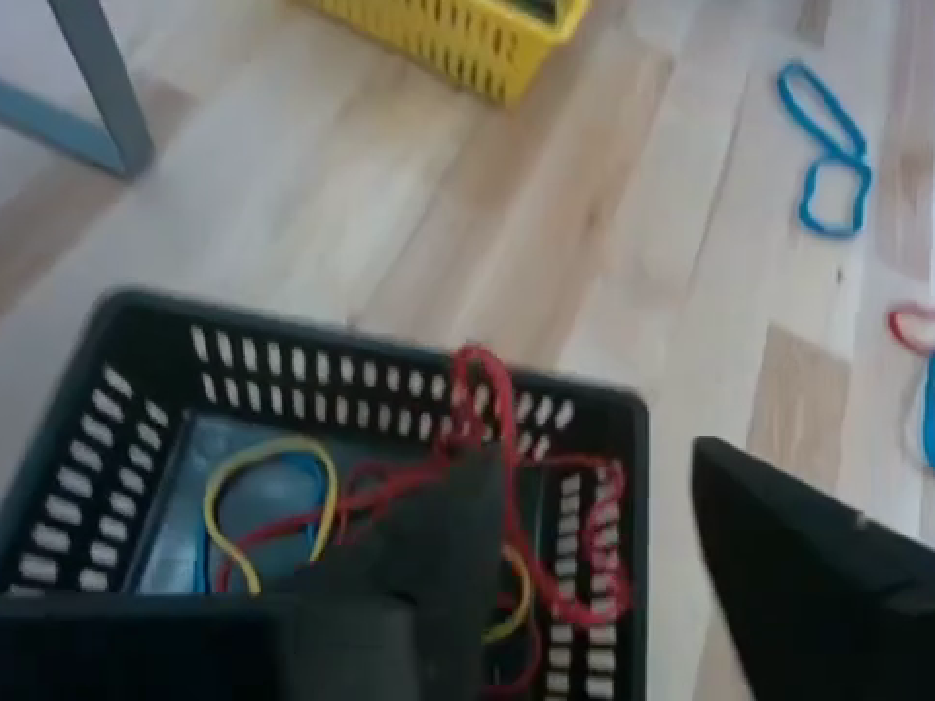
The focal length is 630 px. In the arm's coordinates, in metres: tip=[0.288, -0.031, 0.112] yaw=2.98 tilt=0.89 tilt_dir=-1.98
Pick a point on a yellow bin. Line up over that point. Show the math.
Yellow bin: at (480, 39)
Spot straight below the gripper: (473, 581)
Error right in the image ≈ -0.018 m
Error up in the image ≈ 0.213 m
Image right, in the arm's axes = (cos(yaw), sin(yaw)) = (cos(2.98), sin(2.98)) = (-0.987, 0.161)
Image up, in the arm's axes = (-sin(yaw), cos(yaw)) = (-0.161, -0.987)
Move = error right · image right + error up · image up = -0.018 · (-0.987, 0.161) + 0.213 · (-0.161, -0.987) = (-0.017, -0.213) m
Goal = tip + move = (0.288, -0.031) + (-0.017, -0.213) = (0.271, -0.244) m
Length of the move = √((-0.017)² + (-0.213)²) = 0.214 m
Lined up before the move (within 0.02 m)? 0.214 ≥ 0.02, so no
